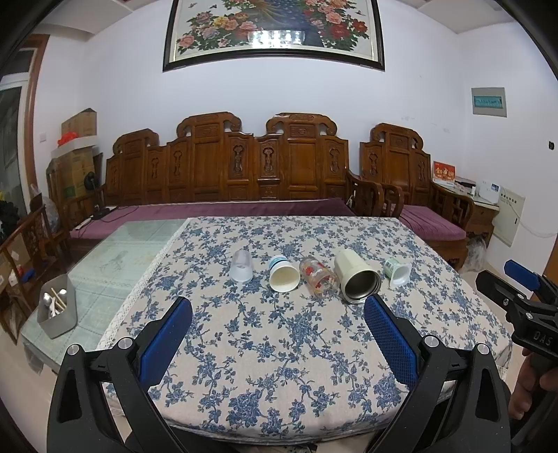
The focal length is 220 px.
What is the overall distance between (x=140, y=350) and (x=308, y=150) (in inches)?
63.06

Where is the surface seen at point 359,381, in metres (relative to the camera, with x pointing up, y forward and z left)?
(-0.242, 0.282, -0.135)

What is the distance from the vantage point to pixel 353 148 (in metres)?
1.523

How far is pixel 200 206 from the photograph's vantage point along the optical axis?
4.689 feet

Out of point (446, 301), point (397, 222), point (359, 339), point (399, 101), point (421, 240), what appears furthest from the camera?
point (399, 101)

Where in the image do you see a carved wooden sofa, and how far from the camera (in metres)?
(243,167), 1.511 metres

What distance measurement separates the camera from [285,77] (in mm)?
1298

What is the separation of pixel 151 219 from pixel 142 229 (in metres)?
0.462

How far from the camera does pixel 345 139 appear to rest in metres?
1.461

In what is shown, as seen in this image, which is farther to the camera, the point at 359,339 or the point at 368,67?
the point at 368,67

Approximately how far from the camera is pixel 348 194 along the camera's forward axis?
148.3cm

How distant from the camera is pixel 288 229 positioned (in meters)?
0.820

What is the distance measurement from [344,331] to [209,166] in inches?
58.46

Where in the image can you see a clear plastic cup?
(241, 266)

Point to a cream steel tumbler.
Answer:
(355,276)

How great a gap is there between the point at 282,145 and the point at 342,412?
1.558 m

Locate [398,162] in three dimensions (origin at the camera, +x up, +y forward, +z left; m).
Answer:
(0.614, 1.486, -0.982)

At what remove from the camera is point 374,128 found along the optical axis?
1.425m

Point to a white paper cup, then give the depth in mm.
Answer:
[283, 274], 489 mm

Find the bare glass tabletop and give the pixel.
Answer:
[115,258]

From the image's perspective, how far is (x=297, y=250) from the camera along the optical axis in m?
0.679

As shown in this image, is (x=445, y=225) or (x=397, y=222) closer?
(x=397, y=222)

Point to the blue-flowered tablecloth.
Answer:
(279,348)
